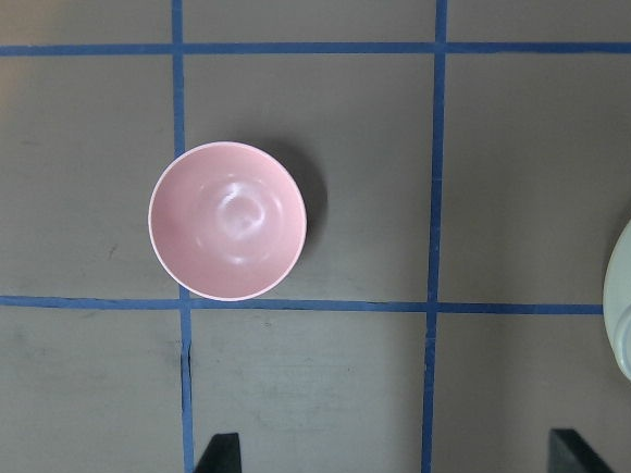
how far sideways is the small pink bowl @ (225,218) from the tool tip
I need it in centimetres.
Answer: left by 13.2 centimetres
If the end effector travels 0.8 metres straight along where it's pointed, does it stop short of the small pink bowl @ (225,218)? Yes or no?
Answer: no
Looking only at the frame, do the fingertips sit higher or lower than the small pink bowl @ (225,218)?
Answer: lower
